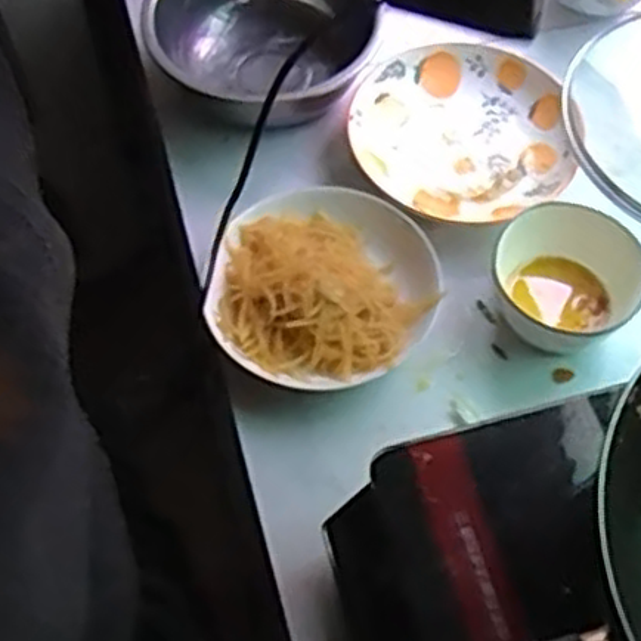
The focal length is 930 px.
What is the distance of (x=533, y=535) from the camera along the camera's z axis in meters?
0.542

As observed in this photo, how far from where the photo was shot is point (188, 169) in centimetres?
80.5

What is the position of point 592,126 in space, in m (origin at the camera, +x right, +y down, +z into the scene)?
(0.220, -0.156, 0.730)

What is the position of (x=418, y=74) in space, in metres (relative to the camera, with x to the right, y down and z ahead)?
(0.090, -0.225, 0.831)

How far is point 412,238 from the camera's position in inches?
28.91

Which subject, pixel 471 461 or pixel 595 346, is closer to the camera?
pixel 471 461

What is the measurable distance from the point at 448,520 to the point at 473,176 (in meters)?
0.350

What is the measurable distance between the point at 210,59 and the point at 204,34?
0.024m

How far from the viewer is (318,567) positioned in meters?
0.641

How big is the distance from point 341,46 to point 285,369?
0.337 metres

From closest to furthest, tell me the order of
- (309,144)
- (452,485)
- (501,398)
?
(452,485) → (501,398) → (309,144)

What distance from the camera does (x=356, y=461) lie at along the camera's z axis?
679mm

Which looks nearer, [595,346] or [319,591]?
[319,591]

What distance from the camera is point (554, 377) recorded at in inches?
27.99

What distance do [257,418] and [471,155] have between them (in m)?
0.306

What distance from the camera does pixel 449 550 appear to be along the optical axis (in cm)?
54.9

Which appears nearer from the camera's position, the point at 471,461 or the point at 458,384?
the point at 471,461

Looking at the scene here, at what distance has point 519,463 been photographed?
0.560 m

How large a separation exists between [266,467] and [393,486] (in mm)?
134

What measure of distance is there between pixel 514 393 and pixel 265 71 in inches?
15.77

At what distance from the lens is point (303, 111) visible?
80.6 cm

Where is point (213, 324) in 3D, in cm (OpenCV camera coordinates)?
(-8.0, 0.2, 70.0)

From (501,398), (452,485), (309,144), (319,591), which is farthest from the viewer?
(309,144)
